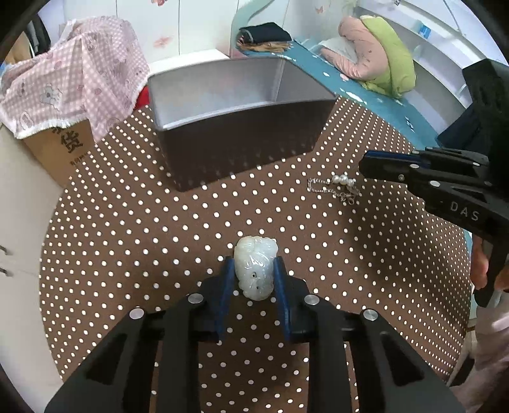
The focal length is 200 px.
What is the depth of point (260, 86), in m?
0.197
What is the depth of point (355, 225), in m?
0.164
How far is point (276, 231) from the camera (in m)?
0.153
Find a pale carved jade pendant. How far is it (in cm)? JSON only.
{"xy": [256, 270], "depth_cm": 12.3}
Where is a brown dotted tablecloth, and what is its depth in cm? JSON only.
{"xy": [142, 222], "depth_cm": 14.2}
